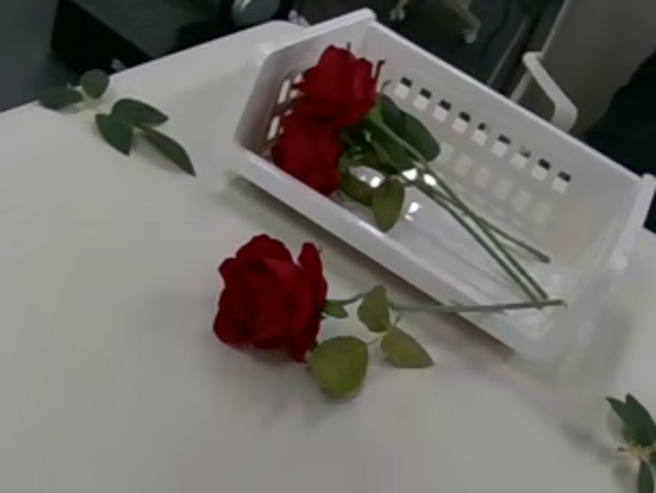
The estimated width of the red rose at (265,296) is 69 millimetres.
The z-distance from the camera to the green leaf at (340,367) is 621 millimetres.
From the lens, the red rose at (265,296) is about 592 millimetres away.
